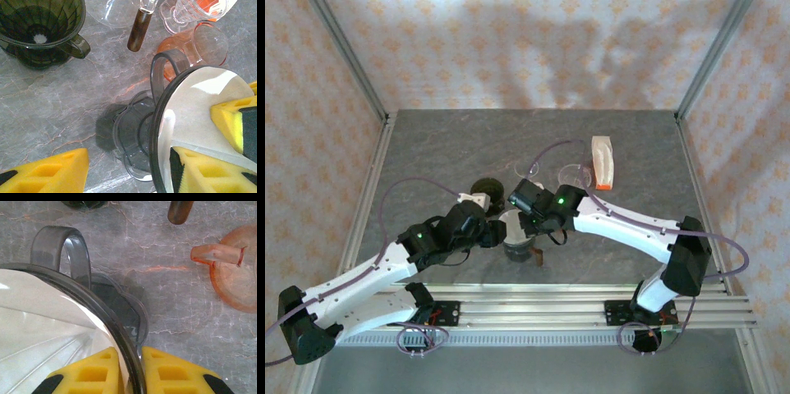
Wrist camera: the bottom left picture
Q: In the direction the fingers point, how far is the pink translucent dripper seen at (x=244, y=277) ahead of the jaws? (Unit: cm) Reply in plain English.
A: Along where the gripper points, the separation between its tips and the pink translucent dripper seen at (x=244, y=277) is 13.3 centimetres.
Q: Please check if the fingers are aligned to the brown wooden handle seen at (x=183, y=201) within 3.7 centimetres.
A: No
Q: How far apart sideways are the gripper tips and the grey translucent dripper seen at (x=53, y=232), and in what direction? (Unit: cm) Reply in plain English.
A: In the left-right direction, the grey translucent dripper seen at (x=53, y=232) is displaced from the claw by 3.9 centimetres left.
Q: The brown wooden handle seen at (x=183, y=201): still ahead of the fingertips after they advance 20 centimetres in the direction they face?
A: No
Q: In the left-right direction, how far is the pink translucent dripper seen at (x=244, y=277) from the fingers? (Unit: cm) Reply in plain English.
A: I need to move sideways to line up with the pink translucent dripper seen at (x=244, y=277), and the move is 13.8 centimetres right.
